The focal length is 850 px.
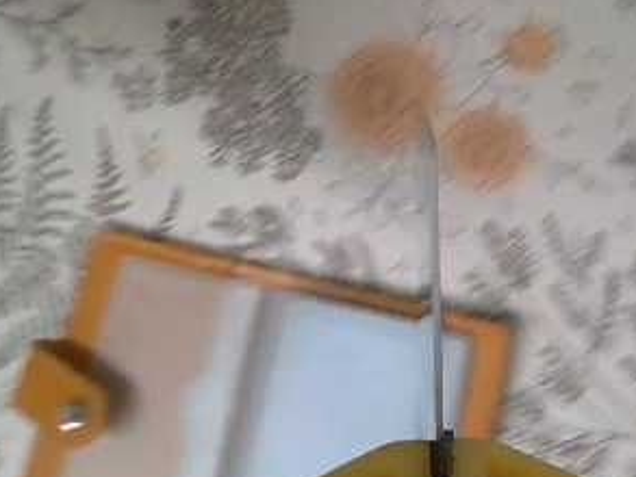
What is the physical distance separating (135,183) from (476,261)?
0.134m

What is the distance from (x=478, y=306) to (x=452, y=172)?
4.6 cm

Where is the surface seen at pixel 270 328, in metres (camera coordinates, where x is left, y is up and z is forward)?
(0.015, -0.030, 0.292)

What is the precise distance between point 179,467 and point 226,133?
0.383 ft

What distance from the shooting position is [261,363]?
292mm

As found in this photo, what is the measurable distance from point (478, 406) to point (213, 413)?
3.54 inches

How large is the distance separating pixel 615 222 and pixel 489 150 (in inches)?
1.87

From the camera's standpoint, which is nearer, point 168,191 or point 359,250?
point 359,250

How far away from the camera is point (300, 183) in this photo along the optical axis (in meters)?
0.303

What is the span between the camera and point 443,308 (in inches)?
10.92

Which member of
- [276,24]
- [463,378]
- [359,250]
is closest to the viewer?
[463,378]

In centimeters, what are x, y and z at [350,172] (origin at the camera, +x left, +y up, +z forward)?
(-1.2, 2.3, 29.6)

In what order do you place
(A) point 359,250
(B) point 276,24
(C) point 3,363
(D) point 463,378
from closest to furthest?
(D) point 463,378 → (A) point 359,250 → (B) point 276,24 → (C) point 3,363

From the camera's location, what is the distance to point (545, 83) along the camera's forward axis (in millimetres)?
272

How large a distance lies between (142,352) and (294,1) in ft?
0.450

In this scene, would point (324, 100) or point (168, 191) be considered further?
point (168, 191)

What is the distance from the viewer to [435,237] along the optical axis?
0.918 feet

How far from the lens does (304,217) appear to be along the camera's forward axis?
0.300 meters

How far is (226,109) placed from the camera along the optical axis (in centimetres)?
31.7

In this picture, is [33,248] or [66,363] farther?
[33,248]

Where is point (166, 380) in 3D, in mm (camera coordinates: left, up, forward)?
(51, -48, 305)

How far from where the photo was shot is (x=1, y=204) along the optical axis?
35.1 cm

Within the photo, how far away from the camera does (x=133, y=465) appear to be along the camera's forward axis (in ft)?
1.004
